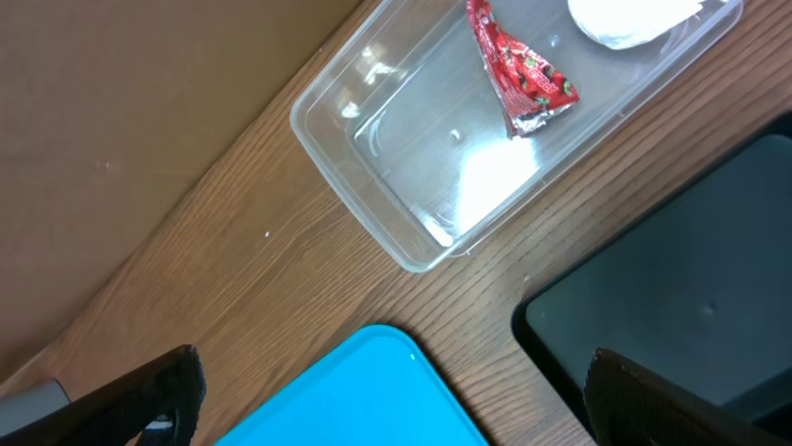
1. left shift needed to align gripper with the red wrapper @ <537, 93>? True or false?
False
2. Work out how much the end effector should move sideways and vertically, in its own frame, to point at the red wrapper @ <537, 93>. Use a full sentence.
The alignment correction needed for the red wrapper @ <537, 93> in the gripper frame is 12.4 centimeters right and 2.8 centimeters up.
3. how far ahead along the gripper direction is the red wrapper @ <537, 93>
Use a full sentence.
Counting only the direction the gripper points, the red wrapper @ <537, 93> is ahead of the jaw tips by 29.3 centimeters.
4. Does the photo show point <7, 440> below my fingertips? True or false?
True.
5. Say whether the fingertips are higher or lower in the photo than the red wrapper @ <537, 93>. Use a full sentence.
The fingertips are lower in the photo.
